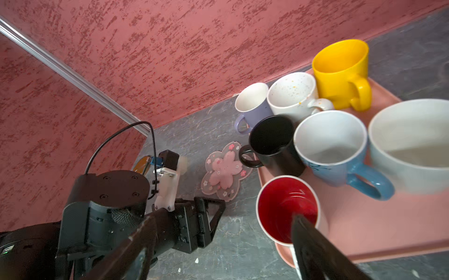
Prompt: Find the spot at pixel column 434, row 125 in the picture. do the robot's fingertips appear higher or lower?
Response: lower

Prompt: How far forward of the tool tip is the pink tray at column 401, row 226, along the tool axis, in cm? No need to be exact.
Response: 7 centimetres

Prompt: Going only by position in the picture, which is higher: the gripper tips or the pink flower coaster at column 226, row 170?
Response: the pink flower coaster at column 226, row 170

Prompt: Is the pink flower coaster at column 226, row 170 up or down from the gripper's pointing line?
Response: down

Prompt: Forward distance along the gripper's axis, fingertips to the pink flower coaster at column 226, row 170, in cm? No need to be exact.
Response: 27 centimetres

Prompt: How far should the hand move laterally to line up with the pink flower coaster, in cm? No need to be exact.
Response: 2 centimetres to the right

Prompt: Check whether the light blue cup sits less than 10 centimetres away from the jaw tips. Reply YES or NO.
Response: NO

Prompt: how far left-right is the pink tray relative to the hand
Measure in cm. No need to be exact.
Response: 23 centimetres to the right

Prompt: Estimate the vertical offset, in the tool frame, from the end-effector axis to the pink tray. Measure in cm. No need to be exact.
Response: 10 centimetres down

